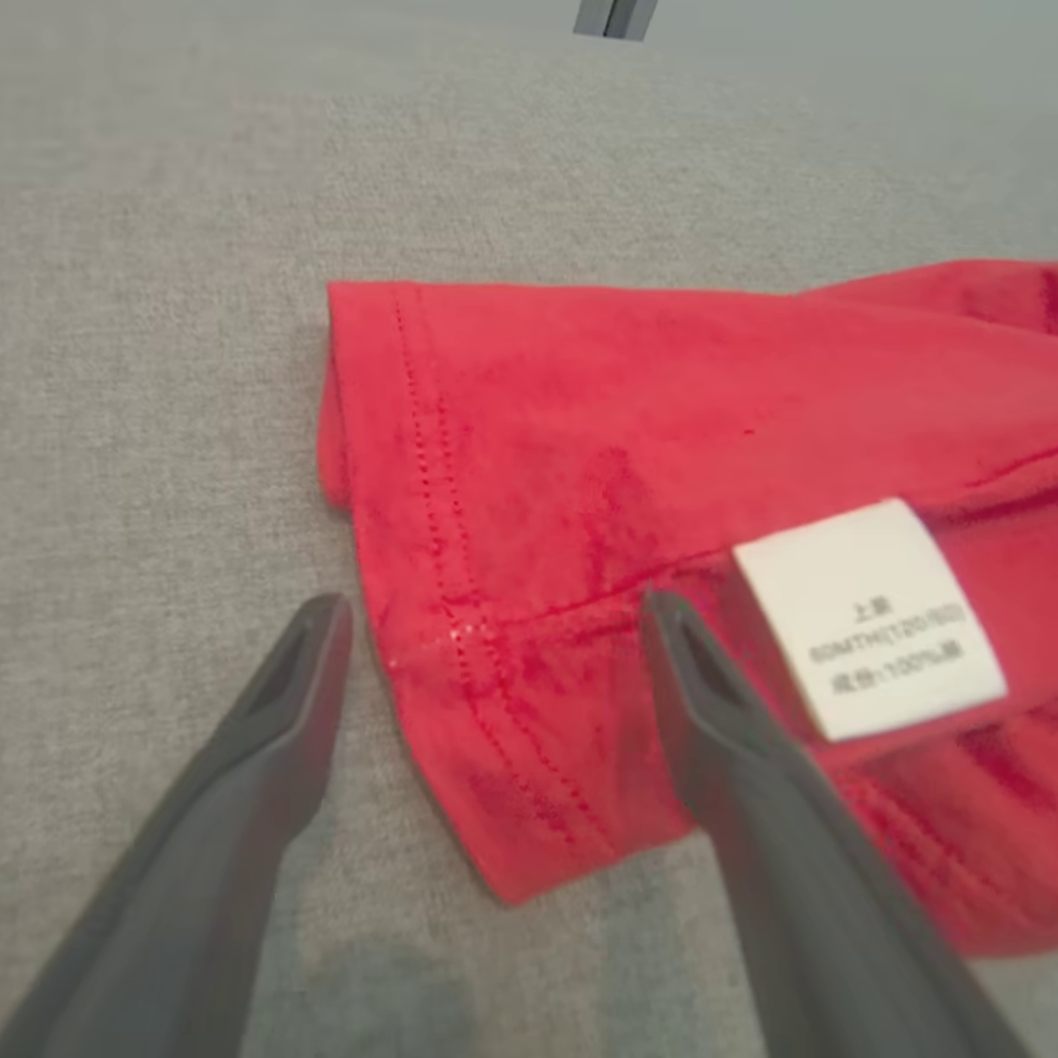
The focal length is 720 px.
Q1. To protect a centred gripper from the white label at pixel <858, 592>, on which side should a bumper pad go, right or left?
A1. right

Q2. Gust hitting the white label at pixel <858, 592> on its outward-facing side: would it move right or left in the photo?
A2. left

